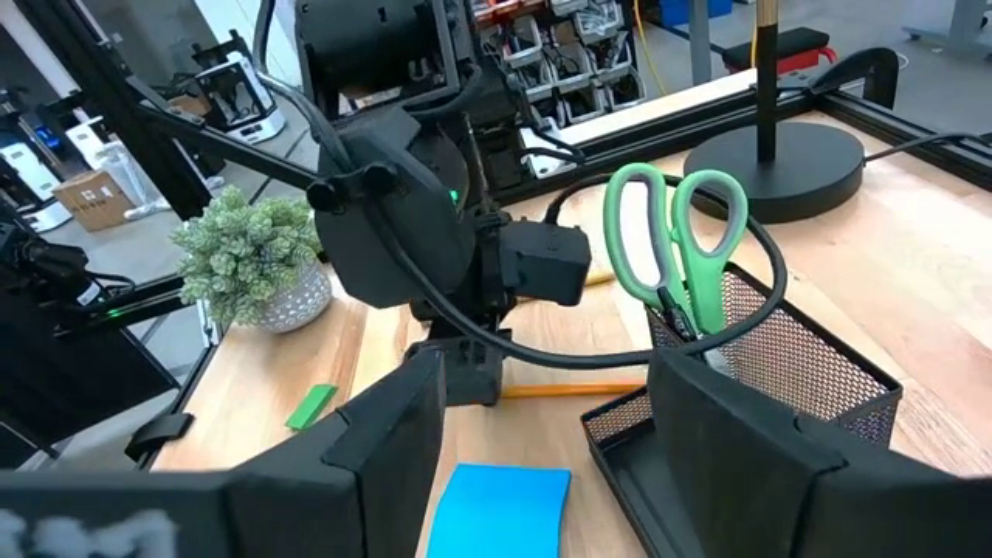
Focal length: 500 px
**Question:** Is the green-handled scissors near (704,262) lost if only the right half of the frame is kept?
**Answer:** no

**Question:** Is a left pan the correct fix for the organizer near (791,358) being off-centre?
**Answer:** no

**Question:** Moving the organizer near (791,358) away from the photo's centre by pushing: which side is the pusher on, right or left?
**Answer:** left

